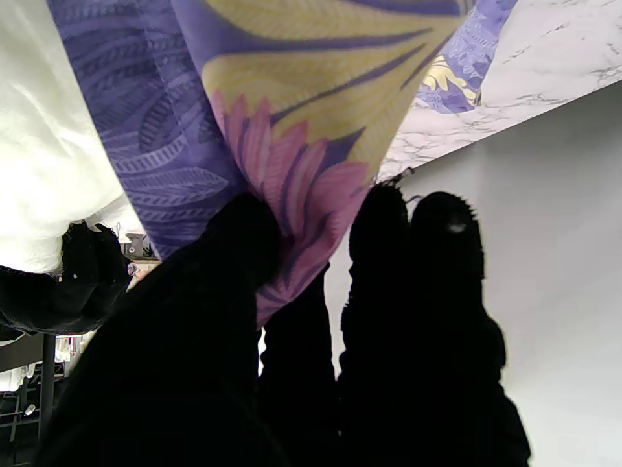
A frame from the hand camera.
From where this photo was taken, how far away is the point at (x=582, y=379), in centimetres? Roughly is fine. Answer: From the lens, the point at (x=582, y=379) is about 41 centimetres away.
Estimate the true distance between the point at (x=536, y=99) and the point at (x=545, y=60). Answer in centimetres. Roughly is fine. Answer: The direct distance between the point at (x=536, y=99) and the point at (x=545, y=60) works out to 7 centimetres.
Which is more close to camera, the point at (x=536, y=99) or the point at (x=543, y=113)? Answer: Measured from the camera, the closer of the point at (x=536, y=99) and the point at (x=543, y=113) is the point at (x=536, y=99).
Distance of the point at (x=558, y=39) from the lens, in centimetres? Roughly is fine. Answer: By my estimate, the point at (x=558, y=39) is 32 centimetres from the camera.
Range to the point at (x=621, y=59), in centimetres? Roughly is fine. Answer: The distance from the camera to the point at (x=621, y=59) is 35 centimetres.
Let me know the depth of the point at (x=545, y=60). Answer in centimetres. Roughly is fine. Answer: The camera sees the point at (x=545, y=60) at a depth of 35 centimetres.
